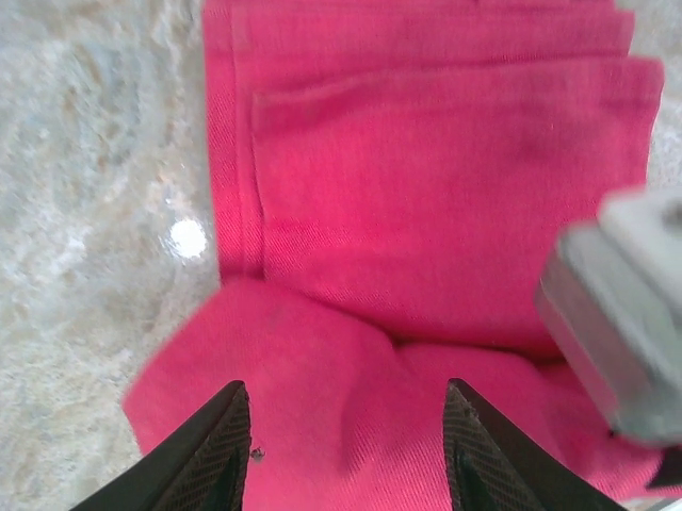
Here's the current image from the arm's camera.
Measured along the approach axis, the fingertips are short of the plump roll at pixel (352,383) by fifty-eight millimetres.
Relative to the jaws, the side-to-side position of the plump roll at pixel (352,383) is three millimetres to the right.
